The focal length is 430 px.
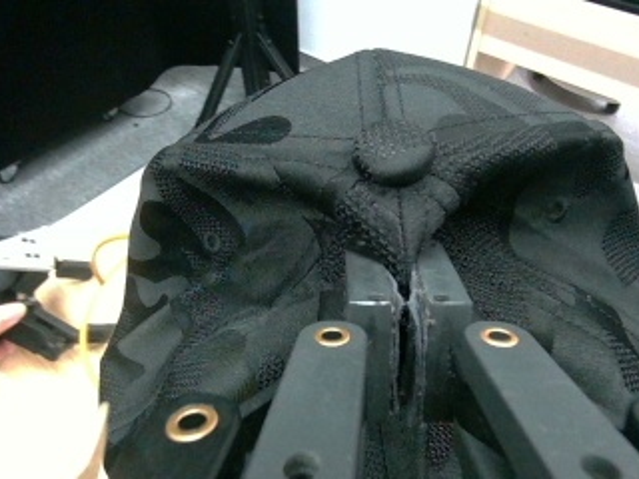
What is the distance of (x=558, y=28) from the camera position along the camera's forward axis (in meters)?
1.204

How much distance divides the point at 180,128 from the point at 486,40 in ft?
3.828

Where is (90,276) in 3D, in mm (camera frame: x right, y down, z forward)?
(-277, 45, 546)

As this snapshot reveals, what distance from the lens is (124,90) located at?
67.37 inches

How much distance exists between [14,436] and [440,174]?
1.709ft

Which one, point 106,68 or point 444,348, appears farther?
point 106,68

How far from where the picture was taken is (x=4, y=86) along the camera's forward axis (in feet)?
4.512

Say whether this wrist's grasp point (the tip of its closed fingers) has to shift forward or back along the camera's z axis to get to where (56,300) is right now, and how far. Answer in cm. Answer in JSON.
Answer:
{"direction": "forward", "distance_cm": 43.7}

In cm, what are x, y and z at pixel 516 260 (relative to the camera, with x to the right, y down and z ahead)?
(5.8, 0.6, 12.4)

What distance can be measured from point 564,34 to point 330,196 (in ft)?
4.703

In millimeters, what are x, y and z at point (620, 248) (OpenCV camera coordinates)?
(94, 3, 129)

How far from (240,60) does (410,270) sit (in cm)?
168.0

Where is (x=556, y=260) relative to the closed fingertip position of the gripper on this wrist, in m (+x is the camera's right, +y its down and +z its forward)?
(0.054, -0.002, 0.015)

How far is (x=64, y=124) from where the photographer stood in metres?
1.596

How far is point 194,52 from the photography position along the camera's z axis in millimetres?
1812

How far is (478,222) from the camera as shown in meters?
0.121

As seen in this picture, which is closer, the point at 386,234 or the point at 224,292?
the point at 386,234

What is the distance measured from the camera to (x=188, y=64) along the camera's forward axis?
184.3 centimetres

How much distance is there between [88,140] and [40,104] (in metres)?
0.236

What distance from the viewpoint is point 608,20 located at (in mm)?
1117

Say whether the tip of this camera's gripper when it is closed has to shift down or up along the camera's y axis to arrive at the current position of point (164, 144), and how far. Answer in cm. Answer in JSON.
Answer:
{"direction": "up", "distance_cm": 36.9}

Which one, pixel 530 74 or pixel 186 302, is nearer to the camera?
pixel 186 302

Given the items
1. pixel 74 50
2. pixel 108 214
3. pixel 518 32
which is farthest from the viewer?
pixel 74 50

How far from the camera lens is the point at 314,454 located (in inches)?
1.98

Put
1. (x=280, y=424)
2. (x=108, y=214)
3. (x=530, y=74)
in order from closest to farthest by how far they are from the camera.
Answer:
(x=280, y=424), (x=108, y=214), (x=530, y=74)

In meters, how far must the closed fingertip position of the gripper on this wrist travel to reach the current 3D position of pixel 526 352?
0.048

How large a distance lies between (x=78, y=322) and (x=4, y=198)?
1.278 meters
